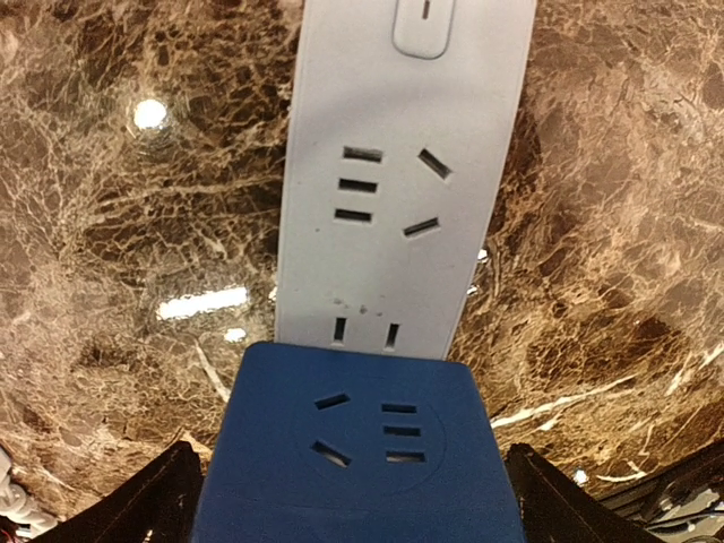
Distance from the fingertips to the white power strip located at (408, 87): 9.1 cm.
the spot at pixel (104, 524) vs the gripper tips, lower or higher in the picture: Lower.
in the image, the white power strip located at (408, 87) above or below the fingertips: Above.
